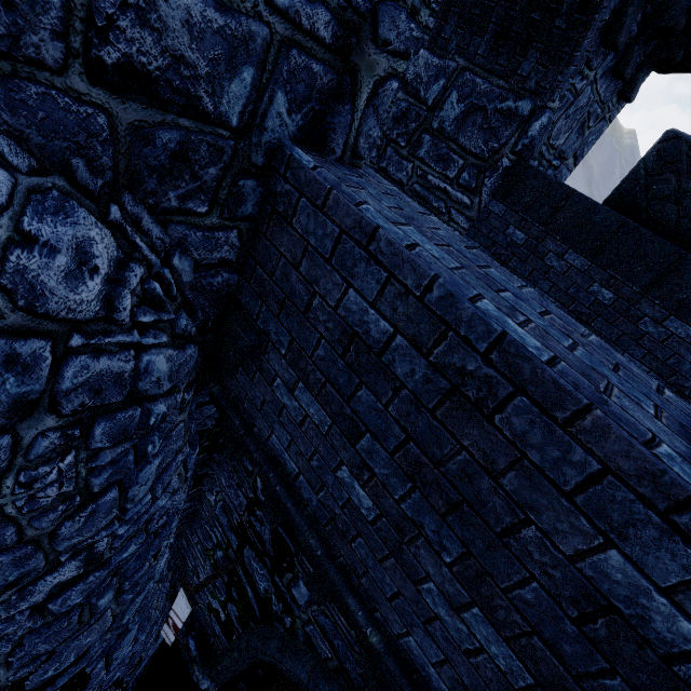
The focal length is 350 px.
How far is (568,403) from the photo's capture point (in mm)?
1547

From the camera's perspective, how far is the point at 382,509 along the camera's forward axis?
247cm

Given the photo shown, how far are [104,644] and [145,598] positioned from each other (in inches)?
27.1

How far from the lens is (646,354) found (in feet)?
13.6

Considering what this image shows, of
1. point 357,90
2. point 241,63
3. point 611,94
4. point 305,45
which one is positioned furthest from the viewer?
point 611,94

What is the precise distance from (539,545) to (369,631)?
69.6 inches

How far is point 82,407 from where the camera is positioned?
223cm

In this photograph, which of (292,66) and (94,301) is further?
(292,66)

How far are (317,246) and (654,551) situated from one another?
2349mm

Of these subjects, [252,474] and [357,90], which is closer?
[357,90]

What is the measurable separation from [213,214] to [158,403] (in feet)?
5.35

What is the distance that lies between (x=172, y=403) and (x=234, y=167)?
2.10 meters

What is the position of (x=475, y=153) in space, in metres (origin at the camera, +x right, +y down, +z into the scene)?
(1.87, -2.75, 4.96)

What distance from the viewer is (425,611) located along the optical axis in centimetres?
237

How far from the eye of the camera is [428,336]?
1.96 meters

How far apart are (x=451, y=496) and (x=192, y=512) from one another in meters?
6.30

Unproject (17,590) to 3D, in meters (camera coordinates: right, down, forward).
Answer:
(-2.58, 1.92, 2.72)

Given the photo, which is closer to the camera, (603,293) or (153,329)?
(153,329)

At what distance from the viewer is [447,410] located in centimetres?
197

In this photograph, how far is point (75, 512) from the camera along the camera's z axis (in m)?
2.66

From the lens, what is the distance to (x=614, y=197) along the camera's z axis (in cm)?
454

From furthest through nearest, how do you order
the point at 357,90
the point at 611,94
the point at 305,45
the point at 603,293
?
the point at 611,94 > the point at 603,293 > the point at 357,90 > the point at 305,45

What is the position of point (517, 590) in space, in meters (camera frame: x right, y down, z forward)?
(0.94, 1.33, 1.88)
